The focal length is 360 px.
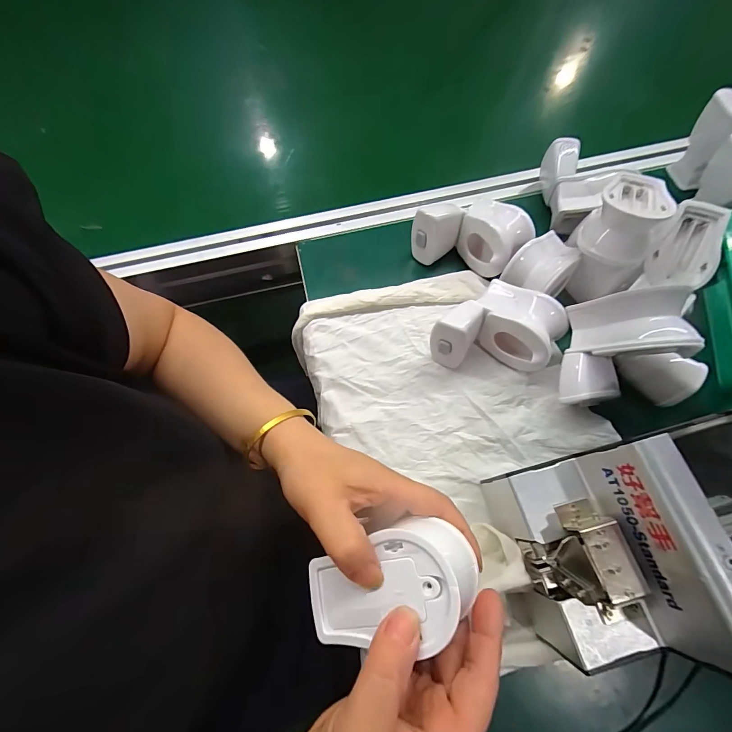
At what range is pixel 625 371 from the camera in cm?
35.7

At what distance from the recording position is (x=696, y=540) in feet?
0.639

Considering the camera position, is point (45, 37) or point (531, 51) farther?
point (531, 51)

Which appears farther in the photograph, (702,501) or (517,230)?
(517,230)

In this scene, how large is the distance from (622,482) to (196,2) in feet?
3.774

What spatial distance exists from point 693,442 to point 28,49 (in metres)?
1.472

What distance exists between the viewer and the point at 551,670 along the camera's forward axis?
0.302 metres

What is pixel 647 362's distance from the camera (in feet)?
1.088

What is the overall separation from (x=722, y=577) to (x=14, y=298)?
395mm

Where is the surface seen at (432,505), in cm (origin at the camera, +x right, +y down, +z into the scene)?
(4.5, 9.3, 23.8)

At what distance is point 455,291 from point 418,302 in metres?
0.043

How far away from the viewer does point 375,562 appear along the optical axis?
201mm

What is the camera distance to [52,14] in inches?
31.46

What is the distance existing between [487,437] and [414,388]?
8.9 centimetres

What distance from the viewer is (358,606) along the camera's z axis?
0.204 meters

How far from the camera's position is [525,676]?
0.303 m

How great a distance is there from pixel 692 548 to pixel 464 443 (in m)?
0.181

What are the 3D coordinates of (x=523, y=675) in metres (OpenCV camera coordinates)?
(0.134, 0.264, 0.304)

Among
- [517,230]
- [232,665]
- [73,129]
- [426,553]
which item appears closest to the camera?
[426,553]

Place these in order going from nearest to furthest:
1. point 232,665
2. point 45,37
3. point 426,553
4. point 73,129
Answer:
point 426,553 < point 232,665 < point 45,37 < point 73,129

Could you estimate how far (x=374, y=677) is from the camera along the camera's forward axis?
0.553ft

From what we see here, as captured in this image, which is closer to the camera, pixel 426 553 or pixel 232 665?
pixel 426 553

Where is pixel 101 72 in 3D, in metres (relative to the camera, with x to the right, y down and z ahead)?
(-0.599, -0.663, 0.805)
